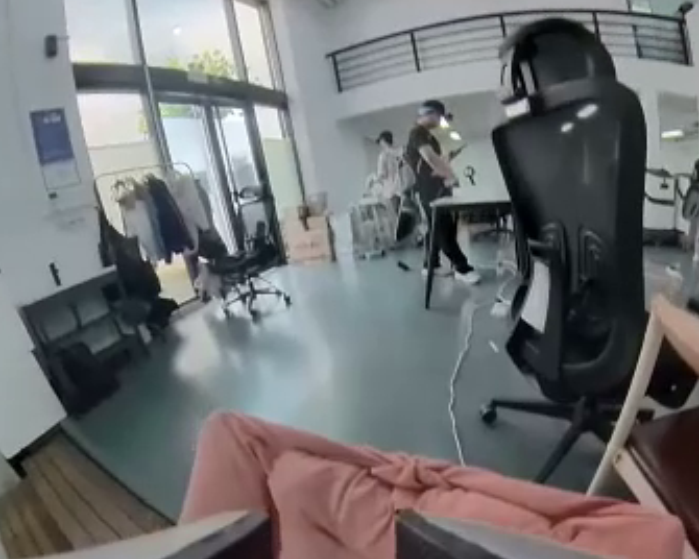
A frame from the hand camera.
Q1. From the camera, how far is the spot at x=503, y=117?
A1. 72.4 centimeters, roughly.

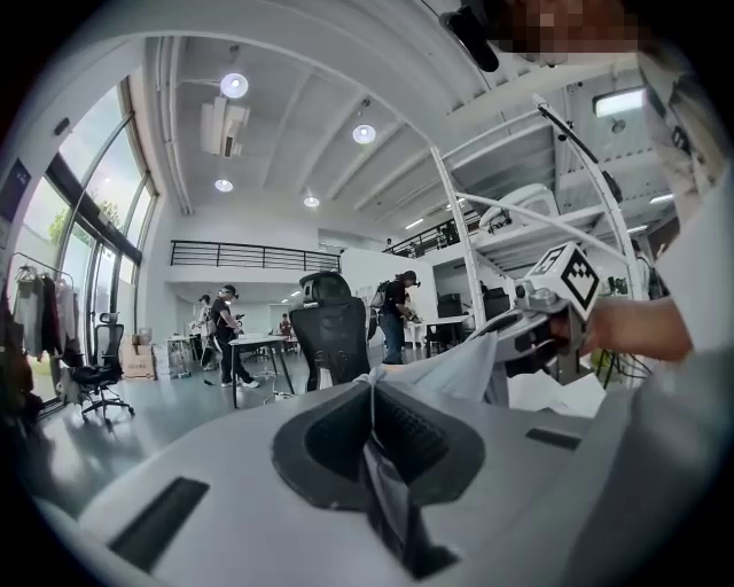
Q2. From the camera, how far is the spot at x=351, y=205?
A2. 745.7 centimeters, roughly.

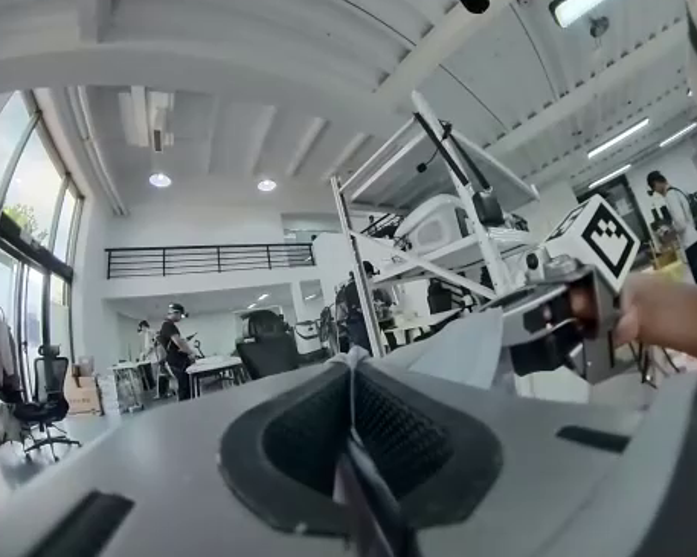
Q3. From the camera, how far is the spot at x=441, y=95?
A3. 162.3 centimeters, roughly.

